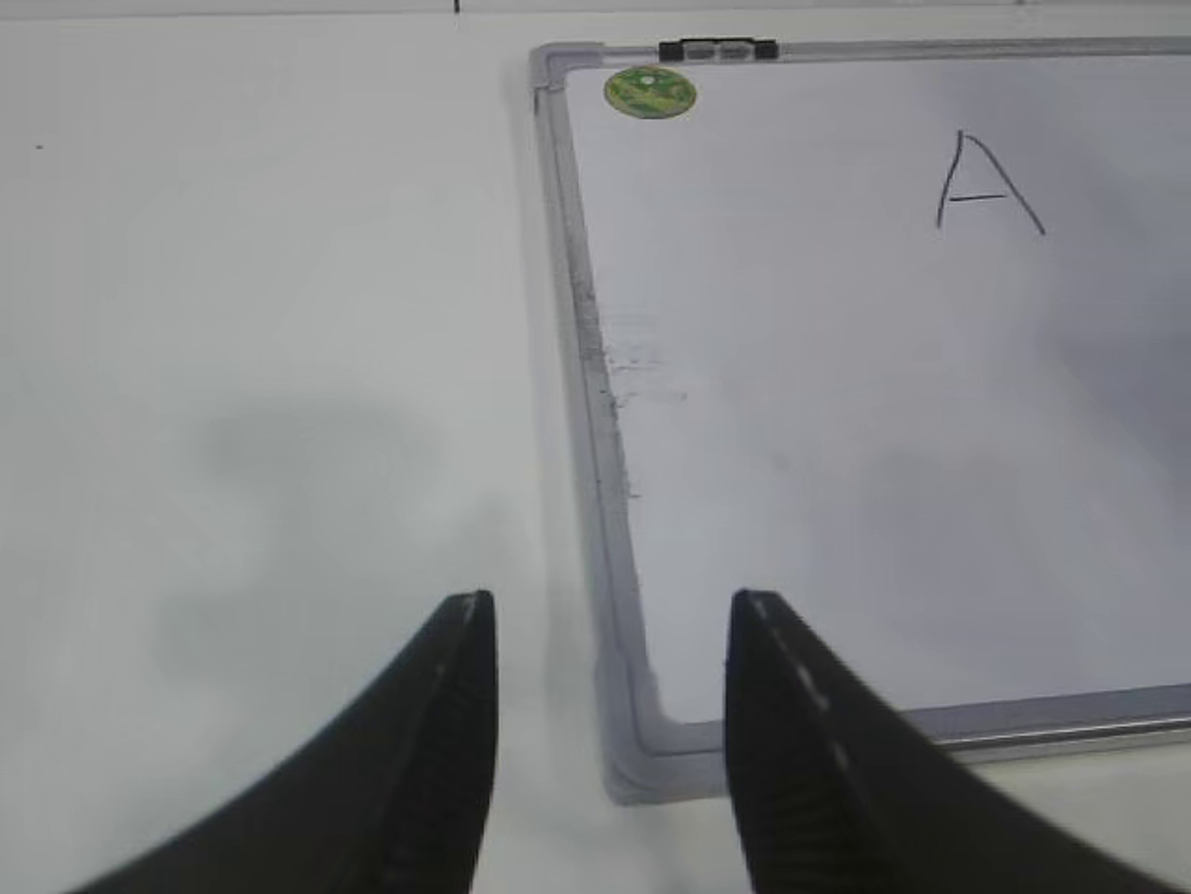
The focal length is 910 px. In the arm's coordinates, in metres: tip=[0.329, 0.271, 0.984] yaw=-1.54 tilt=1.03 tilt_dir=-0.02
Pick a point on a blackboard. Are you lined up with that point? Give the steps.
Blackboard: pixel (836, 464)
Going straight down, the gripper lands: below the picture
Error right in the picture ≈ 0.111 m
Error up in the picture ≈ 0.169 m
Picture right, in the arm's axes = (cos(yaw), sin(yaw)) = (cos(-1.54), sin(-1.54)) = (0.031, -1.000)
Picture up, in the arm's axes = (-sin(yaw), cos(yaw)) = (1.000, 0.031)
Move = error right · picture right + error up · picture up = 0.111 · (0.031, -1.000) + 0.169 · (1.000, 0.031) = (0.172, -0.106) m
Target = tip + move = (0.329, 0.271) + (0.172, -0.106) = (0.501, 0.165) m
Length of the move = √(0.172² + (-0.106)²) = 0.202 m
Lined up (within 0.02 m)? 0.202 ≥ 0.02, so no
